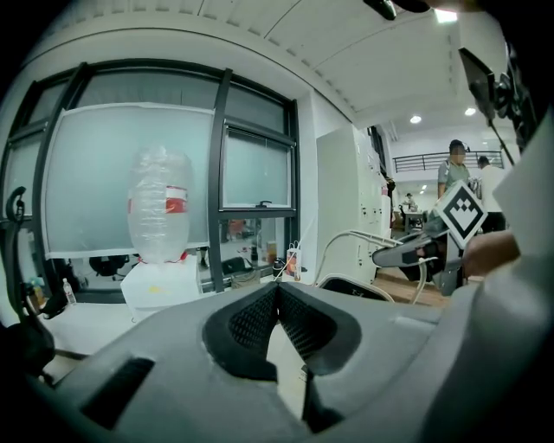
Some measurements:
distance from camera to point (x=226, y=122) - 37.4 inches
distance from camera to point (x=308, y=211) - 55.0 inches
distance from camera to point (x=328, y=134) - 44.2 inches
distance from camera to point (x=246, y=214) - 45.7 inches
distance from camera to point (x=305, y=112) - 52.1 inches
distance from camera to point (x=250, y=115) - 47.8 inches
